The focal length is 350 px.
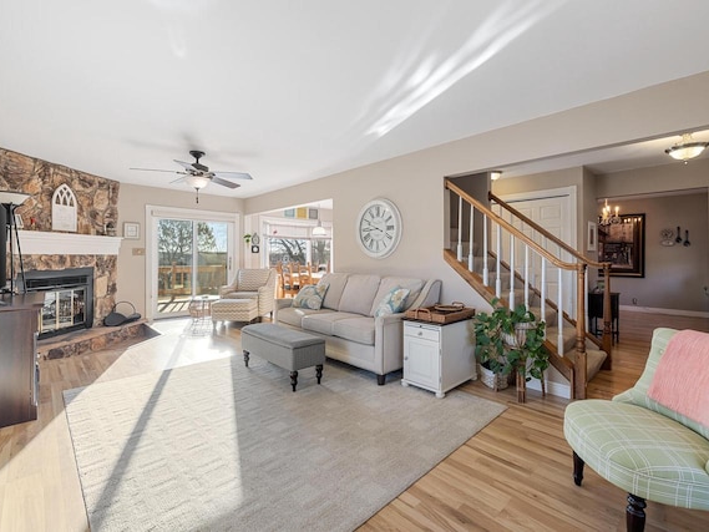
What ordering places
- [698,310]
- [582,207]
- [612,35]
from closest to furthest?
[612,35] → [582,207] → [698,310]

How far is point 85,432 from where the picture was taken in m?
2.49

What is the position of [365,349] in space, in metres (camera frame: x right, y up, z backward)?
(0.12, -0.82, -3.41)

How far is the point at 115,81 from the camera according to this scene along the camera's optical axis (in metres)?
2.54

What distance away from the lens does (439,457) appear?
6.86 ft

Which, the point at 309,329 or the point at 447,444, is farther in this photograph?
the point at 309,329

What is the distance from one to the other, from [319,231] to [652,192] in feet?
21.0

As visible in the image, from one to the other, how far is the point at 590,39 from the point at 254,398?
3448mm

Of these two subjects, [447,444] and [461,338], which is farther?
[461,338]

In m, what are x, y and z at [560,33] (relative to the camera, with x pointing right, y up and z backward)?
(1.13, 1.28, -1.86)

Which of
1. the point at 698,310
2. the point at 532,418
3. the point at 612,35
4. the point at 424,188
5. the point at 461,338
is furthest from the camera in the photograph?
the point at 698,310

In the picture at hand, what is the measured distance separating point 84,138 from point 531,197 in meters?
5.75

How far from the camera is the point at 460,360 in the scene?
318cm

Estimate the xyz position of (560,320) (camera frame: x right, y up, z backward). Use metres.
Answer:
(1.85, -0.49, -3.04)

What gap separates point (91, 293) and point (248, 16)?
5178mm

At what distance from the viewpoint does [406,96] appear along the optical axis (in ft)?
8.81

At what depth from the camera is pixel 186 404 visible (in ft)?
9.58

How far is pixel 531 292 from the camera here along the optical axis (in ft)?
12.9

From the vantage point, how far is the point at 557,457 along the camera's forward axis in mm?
2061

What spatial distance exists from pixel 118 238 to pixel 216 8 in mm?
5192

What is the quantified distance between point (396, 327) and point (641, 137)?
2.49 metres

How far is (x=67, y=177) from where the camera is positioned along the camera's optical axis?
5.11 metres

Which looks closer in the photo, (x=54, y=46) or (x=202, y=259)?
(x=54, y=46)
